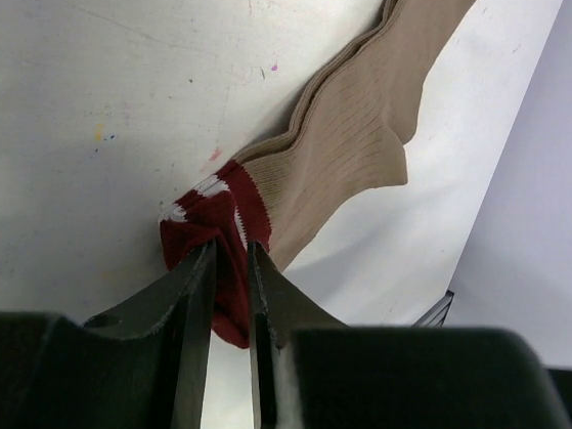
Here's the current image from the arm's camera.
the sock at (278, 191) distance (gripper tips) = 37 millimetres
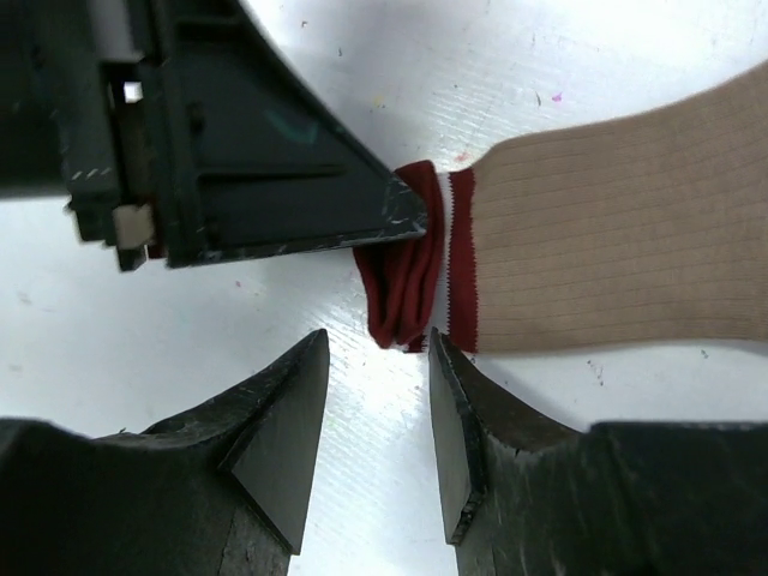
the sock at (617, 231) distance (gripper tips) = 93 millimetres
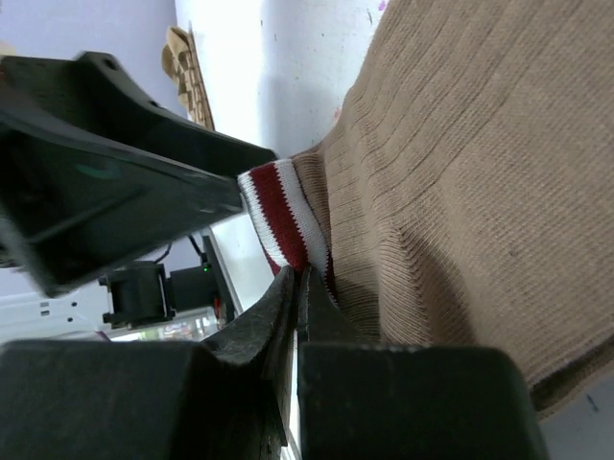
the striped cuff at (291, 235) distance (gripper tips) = 18 millimetres
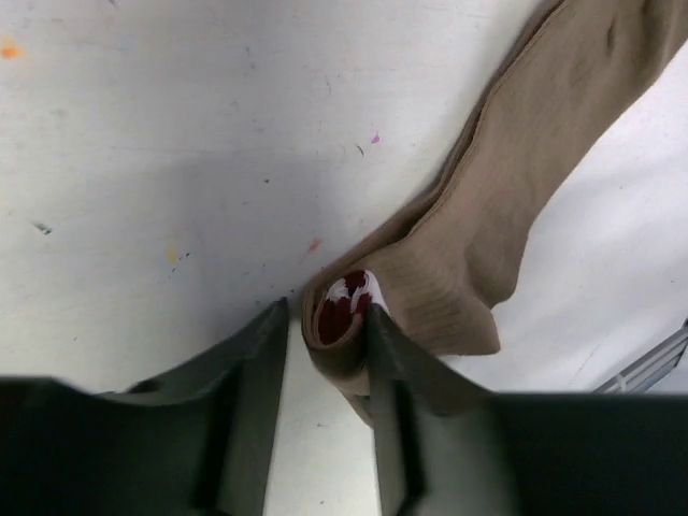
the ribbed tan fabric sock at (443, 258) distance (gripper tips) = 59 millimetres
